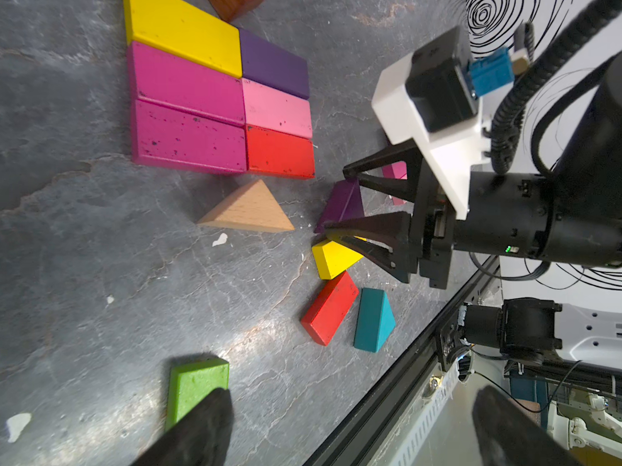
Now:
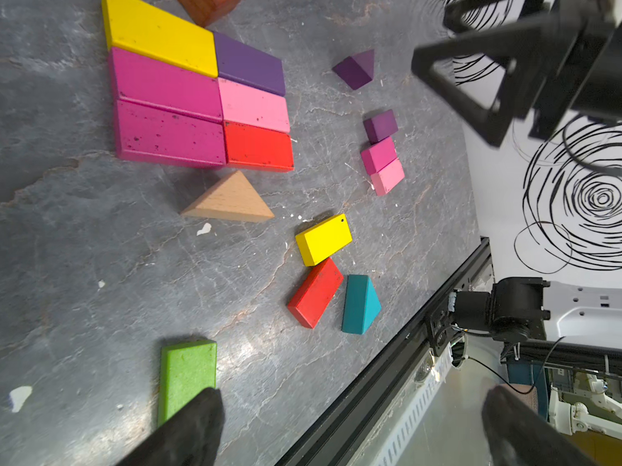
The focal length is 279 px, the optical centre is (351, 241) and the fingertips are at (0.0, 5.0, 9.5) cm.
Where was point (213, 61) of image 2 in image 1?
[237, 59]
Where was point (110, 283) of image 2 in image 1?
[120, 299]
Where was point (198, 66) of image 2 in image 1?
[221, 64]
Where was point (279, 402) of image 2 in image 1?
[288, 422]
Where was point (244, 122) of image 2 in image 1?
[266, 127]
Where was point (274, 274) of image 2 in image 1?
[288, 287]
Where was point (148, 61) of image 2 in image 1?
[170, 58]
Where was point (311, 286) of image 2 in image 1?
[327, 301]
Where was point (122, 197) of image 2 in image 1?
[136, 205]
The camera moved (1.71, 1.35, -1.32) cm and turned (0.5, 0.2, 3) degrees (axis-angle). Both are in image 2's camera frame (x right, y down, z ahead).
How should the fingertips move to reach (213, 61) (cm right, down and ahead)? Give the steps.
In image 1: (237, 59)
Lens distortion: small, but non-square pixels can throw off triangulation
Depth by eye ~ 20.1 cm
Right of the camera ~ -10.0 cm
Down from the camera ~ -12.2 cm
From the fingertips = (right, down, depth) - fingertips = (-10.0, -12.2, 20.1) - (0.0, 5.0, 9.5) = (-10.0, -17.2, 10.6) cm
If I closed now, would that point be between the fingertips? no
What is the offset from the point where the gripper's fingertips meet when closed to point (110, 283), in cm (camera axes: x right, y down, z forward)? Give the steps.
In image 1: (120, 299)
Lens distortion: small
With the camera's turn undone = (120, 299) rotated by (-0.5, -0.2, -3) degrees = (121, 314)
Disparity in y = 314 - 283 = 31 px
Pixels from centre = 314 - 241 = 73 px
Depth = (focal length * move down - pixels from centre * move ahead) / disparity = (279 * 1.35 - 73 * (-1.32)) / 31 = (376.65 - (-96.36)) / 31 = 473.01 / 31 = 15.3 cm
Right of the camera = (x - centre x) * depth / focal length = (110 - 351) * 15.3 / 279 = -13.2 cm
Down from the camera = (y - centre y) * depth / focal length = (283 - 241) * 15.3 / 279 = 2.3 cm
From the fingertips = (right, down, depth) - fingertips = (-13.2, 2.3, 15.3) - (0.0, 5.0, 9.5) = (-13.2, -2.7, 5.8) cm
If I closed now, would that point be between the fingertips? no
